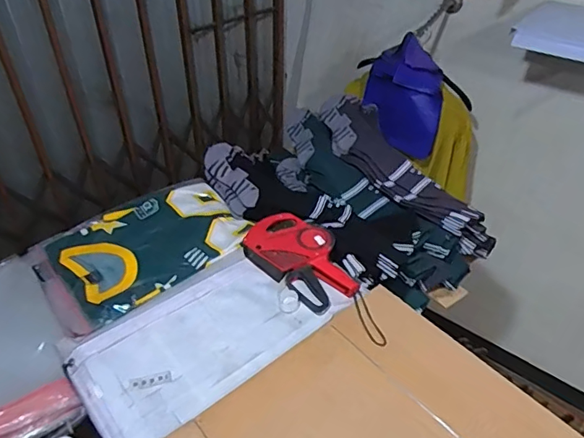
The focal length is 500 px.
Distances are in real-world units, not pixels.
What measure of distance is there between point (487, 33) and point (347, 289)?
1.187 metres

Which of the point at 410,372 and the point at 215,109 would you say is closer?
the point at 410,372

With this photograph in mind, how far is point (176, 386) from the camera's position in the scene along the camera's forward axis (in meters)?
0.735

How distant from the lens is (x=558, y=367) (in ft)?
5.978

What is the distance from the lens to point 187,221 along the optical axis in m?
1.024

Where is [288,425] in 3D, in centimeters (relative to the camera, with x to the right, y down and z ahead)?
(-0.5, 28.5, 68.1)

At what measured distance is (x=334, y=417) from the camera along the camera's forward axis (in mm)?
681

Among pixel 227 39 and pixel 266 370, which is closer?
pixel 266 370

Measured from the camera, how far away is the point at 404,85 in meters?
1.444

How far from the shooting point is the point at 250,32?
7.243 ft

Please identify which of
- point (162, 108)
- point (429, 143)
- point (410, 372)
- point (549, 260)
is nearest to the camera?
point (410, 372)

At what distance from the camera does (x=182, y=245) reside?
3.172 ft

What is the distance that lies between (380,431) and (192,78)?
68.93 inches

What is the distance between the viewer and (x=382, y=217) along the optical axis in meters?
1.159

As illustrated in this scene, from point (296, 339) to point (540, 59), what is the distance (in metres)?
1.281

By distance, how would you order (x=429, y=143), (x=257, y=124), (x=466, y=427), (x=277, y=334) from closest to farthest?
(x=466, y=427) < (x=277, y=334) < (x=429, y=143) < (x=257, y=124)

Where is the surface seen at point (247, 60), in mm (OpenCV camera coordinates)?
(-205, -727, 2269)

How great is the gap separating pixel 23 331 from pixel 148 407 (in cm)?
38.0

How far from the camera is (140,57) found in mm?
1948

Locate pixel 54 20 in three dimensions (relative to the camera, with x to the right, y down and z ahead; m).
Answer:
(-0.818, -0.684, 1.707)

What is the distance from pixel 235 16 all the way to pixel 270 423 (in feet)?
6.080

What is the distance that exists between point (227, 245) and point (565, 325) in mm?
1415

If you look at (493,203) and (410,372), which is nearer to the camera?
(410,372)
